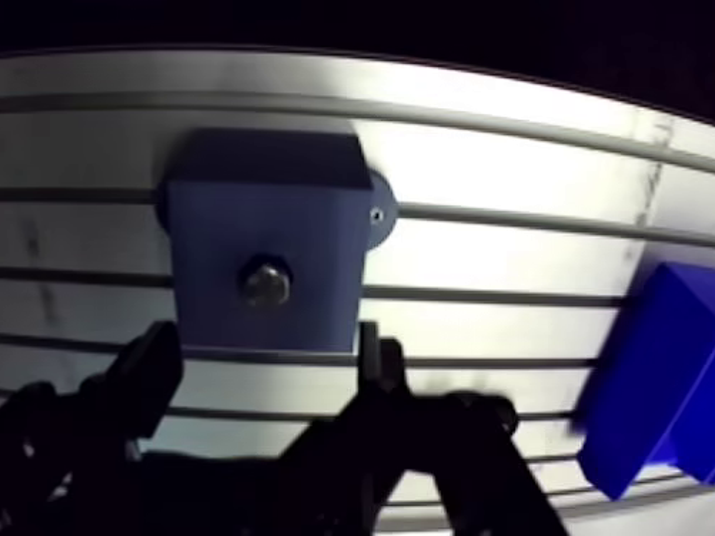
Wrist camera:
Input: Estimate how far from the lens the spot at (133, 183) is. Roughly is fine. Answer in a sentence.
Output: The distance from the camera to the spot at (133, 183) comes out to 26cm.
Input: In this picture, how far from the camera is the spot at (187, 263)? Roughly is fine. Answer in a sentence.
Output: The estimated depth of the spot at (187, 263) from the camera is 20cm.
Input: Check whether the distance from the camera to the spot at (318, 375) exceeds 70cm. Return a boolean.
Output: false
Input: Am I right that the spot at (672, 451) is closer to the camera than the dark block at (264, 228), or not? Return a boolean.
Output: false
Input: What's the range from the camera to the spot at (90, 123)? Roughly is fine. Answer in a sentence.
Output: Along the camera's viewing axis, the spot at (90, 123) is 24cm out.
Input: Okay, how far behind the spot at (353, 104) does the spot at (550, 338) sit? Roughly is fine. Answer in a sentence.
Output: Depth-wise, the spot at (550, 338) exceeds the spot at (353, 104) by 8cm.
